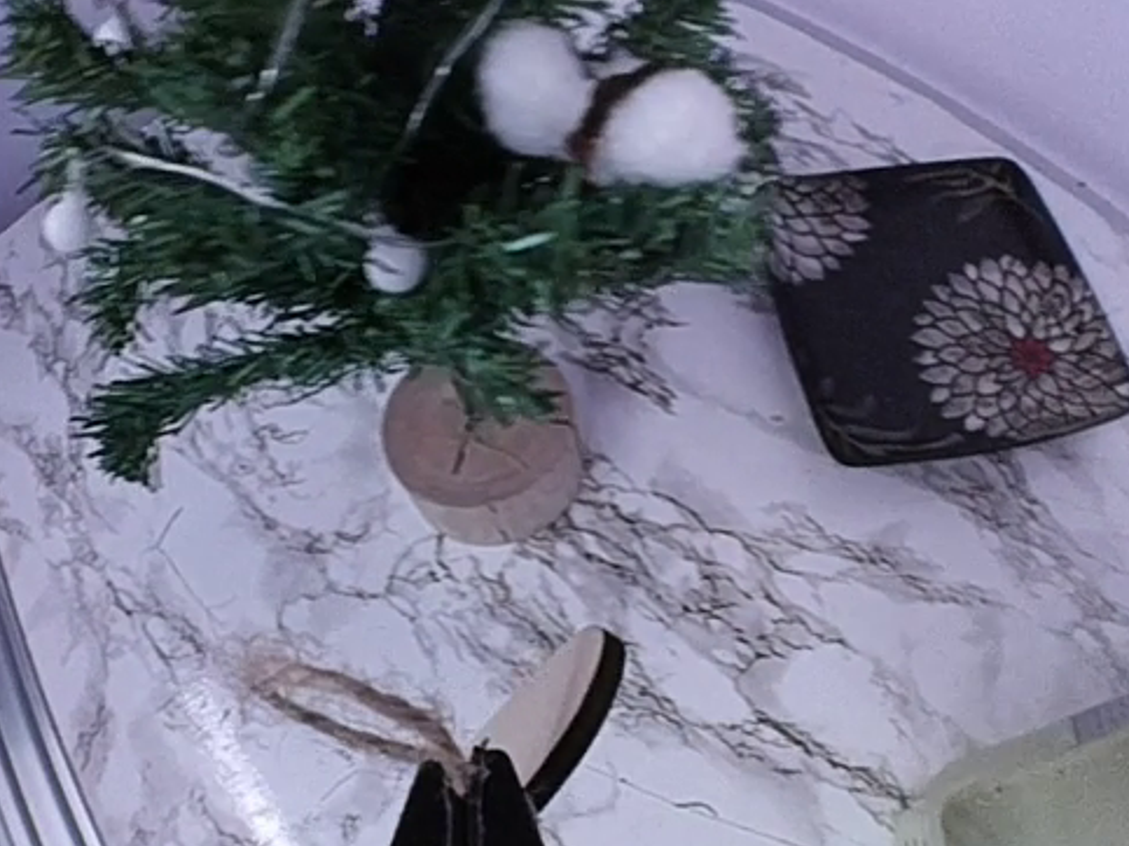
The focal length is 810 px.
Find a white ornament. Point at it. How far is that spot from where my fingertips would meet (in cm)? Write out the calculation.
Where the fingertips would meet: at (463, 790), depth: about 9.4 cm
White ornament: at (534, 82), depth: about 20.0 cm
Ahead = object depth - fingertip depth = 20.0 - 9.4 = 10.6 cm
Right of the fingertips: about 2.0 cm
Down from the fingertips: about -12.9 cm
Straight-line distance = sqrt(ahead^2 + right^2 + down^2) = sqrt(10.6^2 + 2.0^2 + (-12.9)^2) = 16.8 cm
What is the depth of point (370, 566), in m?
0.409
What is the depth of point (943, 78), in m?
0.500
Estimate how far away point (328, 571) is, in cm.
41.2
